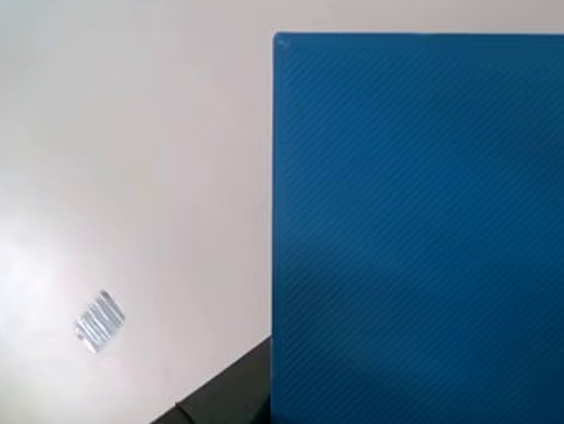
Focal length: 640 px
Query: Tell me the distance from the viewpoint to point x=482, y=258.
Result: 0.069 metres.
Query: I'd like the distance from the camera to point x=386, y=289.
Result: 0.071 metres.
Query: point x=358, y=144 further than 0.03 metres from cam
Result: Yes.
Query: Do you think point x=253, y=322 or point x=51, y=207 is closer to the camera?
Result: Point x=253, y=322.
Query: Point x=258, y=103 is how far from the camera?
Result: 0.342 metres.
